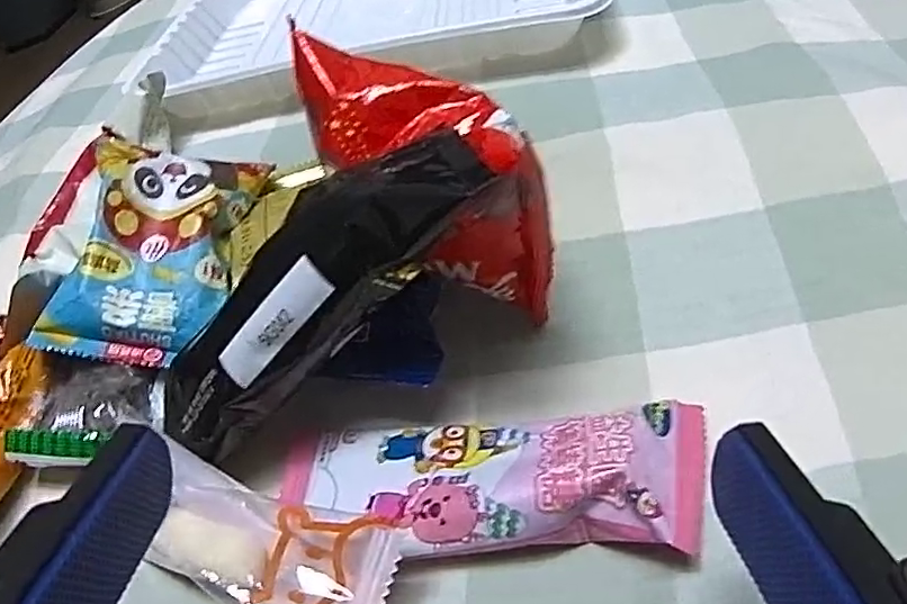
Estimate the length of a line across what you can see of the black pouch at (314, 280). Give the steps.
Real span: about 3.1 cm
Edge pixels: (271, 237), (358, 326)
Apparent span = sqrt((358 - 271)^2 + (326 - 237)^2) = 124 px
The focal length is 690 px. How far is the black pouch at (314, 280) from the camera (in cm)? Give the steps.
Distance = focal length * real span / apparent span = 690 * 3.1 / 124 = 17.2 cm
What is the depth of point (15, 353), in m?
0.23
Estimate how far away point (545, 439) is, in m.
0.17
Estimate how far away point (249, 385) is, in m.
0.17
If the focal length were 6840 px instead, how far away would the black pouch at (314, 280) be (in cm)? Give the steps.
Distance = focal length * real span / apparent span = 6840 * 3.1 / 124 = 171.0 cm
